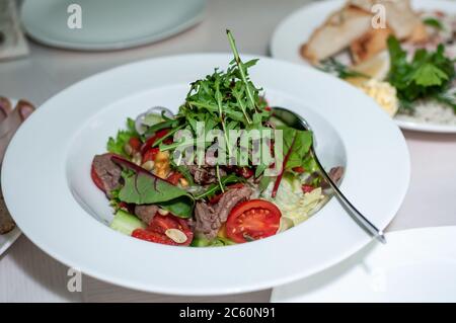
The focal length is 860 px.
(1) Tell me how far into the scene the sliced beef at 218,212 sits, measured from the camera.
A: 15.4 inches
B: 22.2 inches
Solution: B
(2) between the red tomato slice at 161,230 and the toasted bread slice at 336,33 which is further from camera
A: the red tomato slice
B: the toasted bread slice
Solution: B
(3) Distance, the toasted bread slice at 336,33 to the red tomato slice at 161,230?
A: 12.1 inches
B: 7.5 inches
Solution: A
